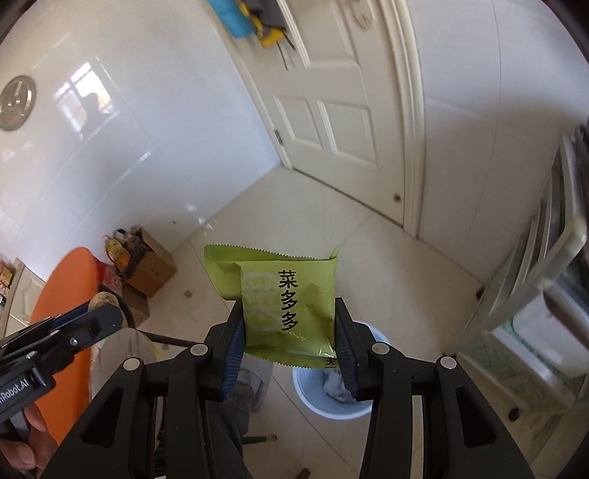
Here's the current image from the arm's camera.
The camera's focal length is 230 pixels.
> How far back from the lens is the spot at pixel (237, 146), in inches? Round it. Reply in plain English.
The distance from the camera to the spot at pixel (237, 146) is 53 in.
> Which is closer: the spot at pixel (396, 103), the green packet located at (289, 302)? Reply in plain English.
Depth-wise, of the spot at pixel (396, 103) and the green packet located at (289, 302), the nearer is the green packet located at (289, 302).
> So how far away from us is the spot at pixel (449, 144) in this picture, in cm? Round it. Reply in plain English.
The spot at pixel (449, 144) sits 51 cm from the camera.
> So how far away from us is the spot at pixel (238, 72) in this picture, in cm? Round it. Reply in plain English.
Measured from the camera, the spot at pixel (238, 72) is 108 cm away.
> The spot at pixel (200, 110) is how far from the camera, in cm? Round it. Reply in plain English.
Looking through the camera, the spot at pixel (200, 110) is about 109 cm away.
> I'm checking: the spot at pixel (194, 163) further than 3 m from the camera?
no
